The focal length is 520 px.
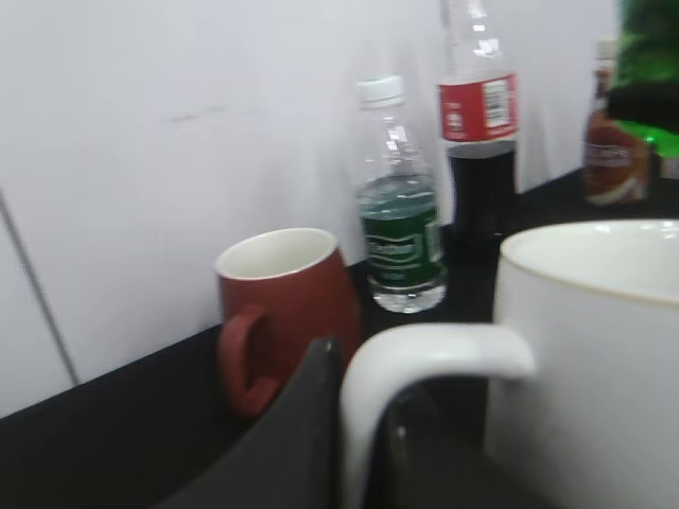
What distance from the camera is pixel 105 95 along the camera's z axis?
36.0cm

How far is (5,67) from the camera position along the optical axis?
0.33m

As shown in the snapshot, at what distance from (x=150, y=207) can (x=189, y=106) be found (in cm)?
8.1

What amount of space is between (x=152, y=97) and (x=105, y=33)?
49 mm

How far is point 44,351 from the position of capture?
1.268 ft

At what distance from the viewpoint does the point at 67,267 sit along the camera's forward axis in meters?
0.38

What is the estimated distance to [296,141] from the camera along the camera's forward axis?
0.45m

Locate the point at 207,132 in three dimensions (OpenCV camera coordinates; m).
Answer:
(-0.102, -0.081, 0.402)

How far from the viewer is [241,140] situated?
0.42m

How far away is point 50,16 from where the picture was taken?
1.109 ft

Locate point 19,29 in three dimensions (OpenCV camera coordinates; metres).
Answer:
(-0.201, -0.131, 0.330)

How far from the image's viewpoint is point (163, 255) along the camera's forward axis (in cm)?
41.1

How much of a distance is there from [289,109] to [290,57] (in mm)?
41

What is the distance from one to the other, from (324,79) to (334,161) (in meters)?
0.07

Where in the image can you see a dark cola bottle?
(480, 139)
